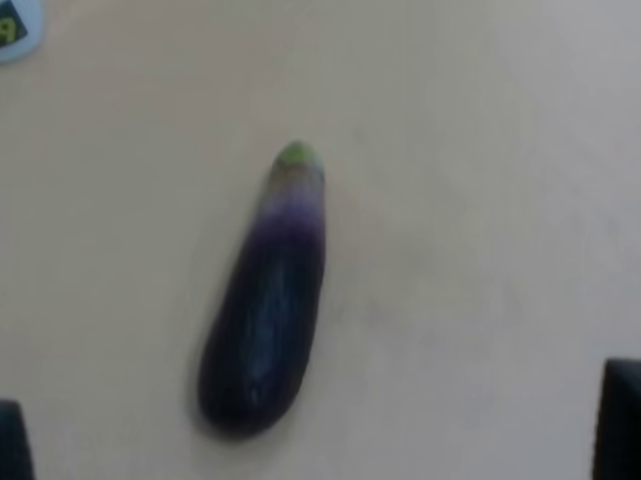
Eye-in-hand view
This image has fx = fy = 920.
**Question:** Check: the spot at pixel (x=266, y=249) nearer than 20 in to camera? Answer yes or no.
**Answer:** yes

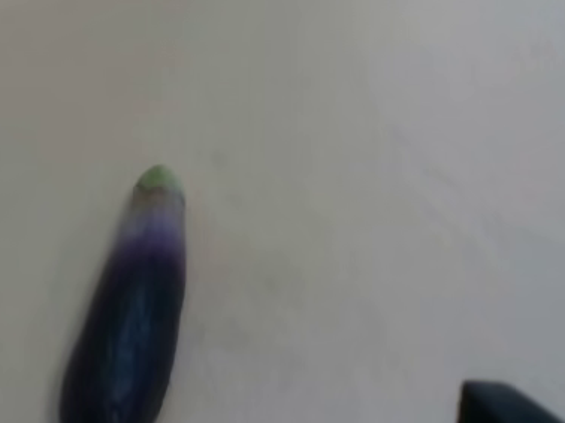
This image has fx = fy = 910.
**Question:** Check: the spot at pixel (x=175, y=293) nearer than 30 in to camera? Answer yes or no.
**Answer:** yes

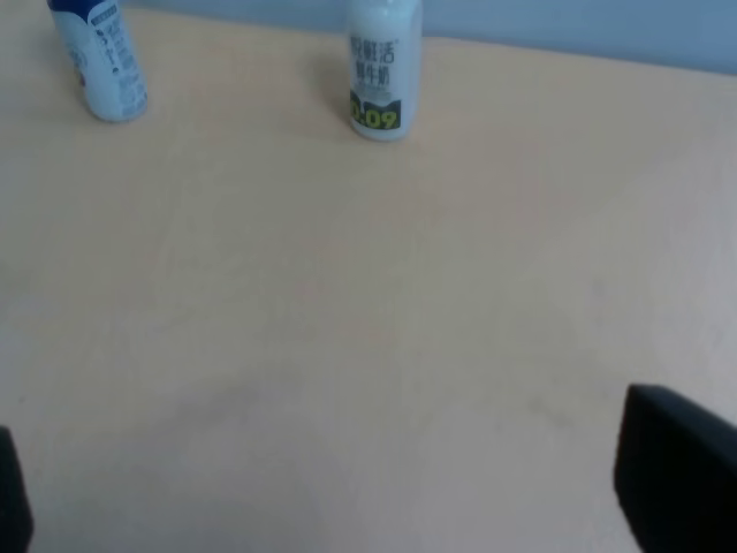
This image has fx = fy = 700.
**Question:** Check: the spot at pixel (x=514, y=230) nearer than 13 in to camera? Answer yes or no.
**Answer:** no

